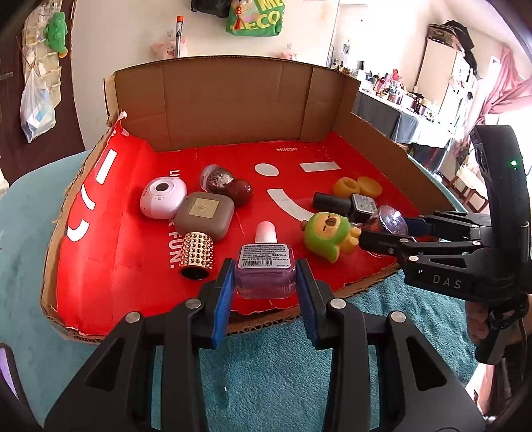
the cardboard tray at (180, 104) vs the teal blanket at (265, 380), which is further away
The cardboard tray
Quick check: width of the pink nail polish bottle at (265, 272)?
31 mm
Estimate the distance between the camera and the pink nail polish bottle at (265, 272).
104 mm
